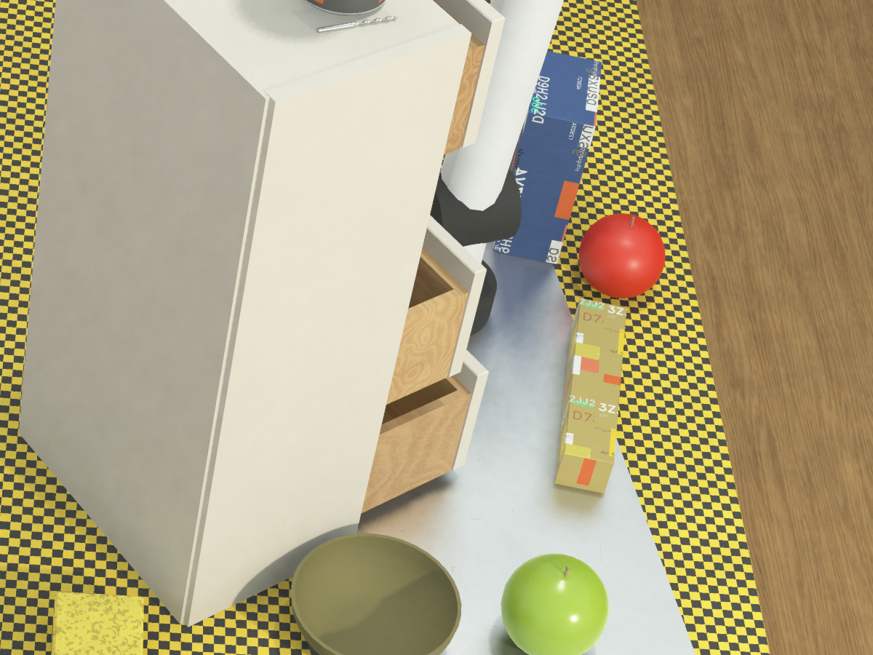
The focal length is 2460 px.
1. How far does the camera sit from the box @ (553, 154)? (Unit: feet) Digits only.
7.2
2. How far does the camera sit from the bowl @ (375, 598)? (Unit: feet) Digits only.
6.3
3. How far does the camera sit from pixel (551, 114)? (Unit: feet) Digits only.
7.1
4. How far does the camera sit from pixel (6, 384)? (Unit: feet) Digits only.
6.7
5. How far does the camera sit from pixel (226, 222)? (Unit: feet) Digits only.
5.3
